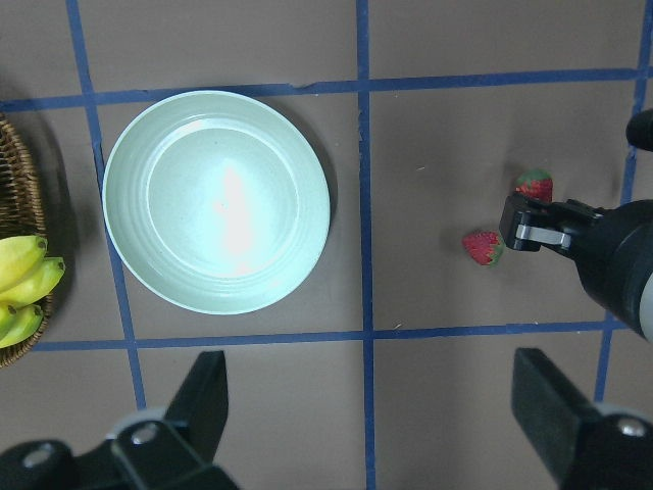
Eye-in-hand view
Question: How far across, left or right, is the strawberry at (484, 245) from the jaws?
Answer: right by 5 inches

Question: How far must I push the gripper forward so the fingertips line up with the strawberry at (484, 245)?
Answer: 11 inches

